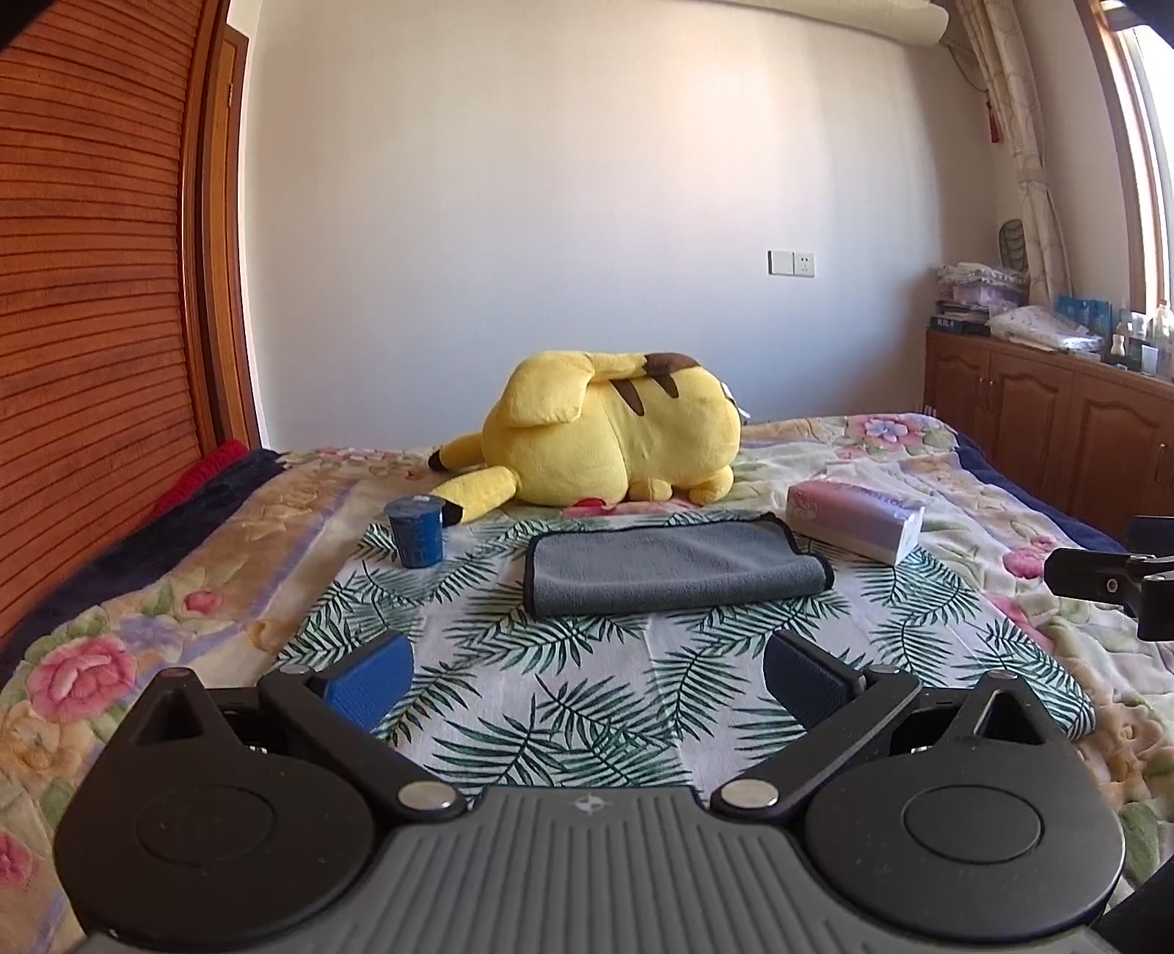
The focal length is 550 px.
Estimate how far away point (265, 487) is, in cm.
73.5
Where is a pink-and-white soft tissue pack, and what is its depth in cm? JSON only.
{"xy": [855, 518], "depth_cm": 54.0}
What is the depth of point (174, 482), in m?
0.664
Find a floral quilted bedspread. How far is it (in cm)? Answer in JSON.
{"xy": [147, 610], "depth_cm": 40.5}
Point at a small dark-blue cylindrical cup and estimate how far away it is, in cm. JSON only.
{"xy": [417, 530], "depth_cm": 53.5}
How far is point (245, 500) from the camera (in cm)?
68.6
